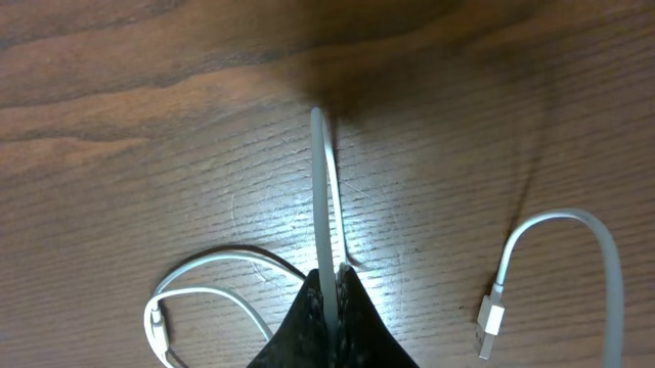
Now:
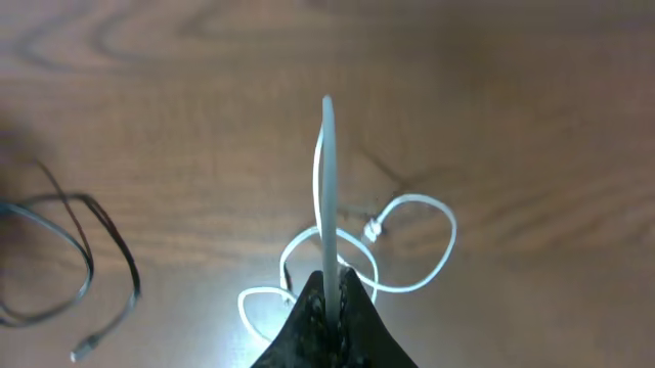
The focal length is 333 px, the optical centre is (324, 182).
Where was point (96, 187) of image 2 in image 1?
out of view
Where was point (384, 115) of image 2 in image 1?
out of view
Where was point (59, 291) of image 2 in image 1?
out of view
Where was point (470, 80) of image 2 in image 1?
out of view
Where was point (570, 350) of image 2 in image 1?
out of view
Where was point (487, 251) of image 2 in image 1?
out of view
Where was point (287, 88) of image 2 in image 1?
out of view
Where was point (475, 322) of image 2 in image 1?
out of view
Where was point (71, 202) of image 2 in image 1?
out of view
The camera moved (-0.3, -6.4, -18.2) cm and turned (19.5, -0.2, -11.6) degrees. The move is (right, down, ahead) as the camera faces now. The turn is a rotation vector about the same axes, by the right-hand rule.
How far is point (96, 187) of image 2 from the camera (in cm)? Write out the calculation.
Match in image 1: out of view, so can't triangulate
Depth: about 35.1 cm
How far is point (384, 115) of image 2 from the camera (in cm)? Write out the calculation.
Match in image 1: out of view, so can't triangulate
Depth: about 32.1 cm
